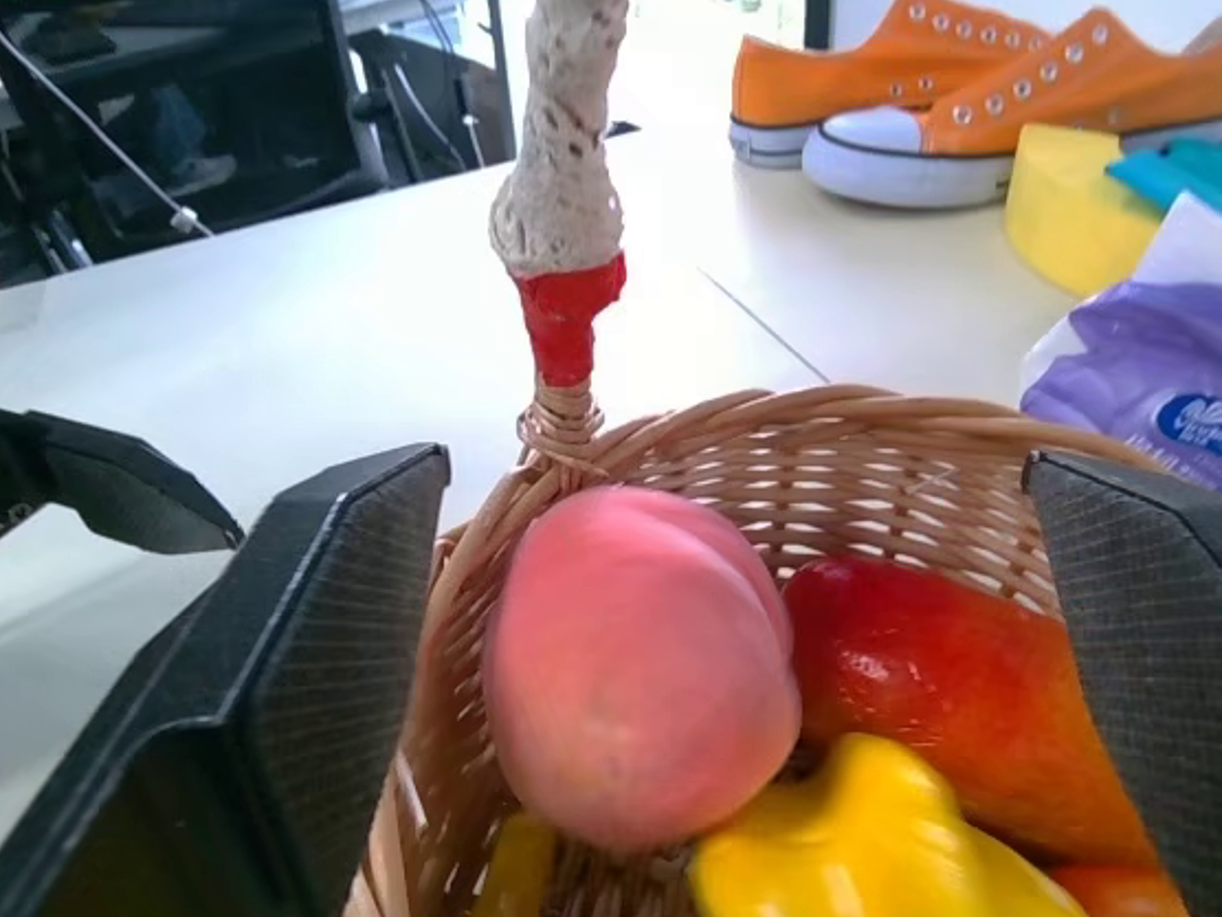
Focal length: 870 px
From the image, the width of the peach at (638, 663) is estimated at 0.064m.
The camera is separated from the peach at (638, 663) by 0.165m.
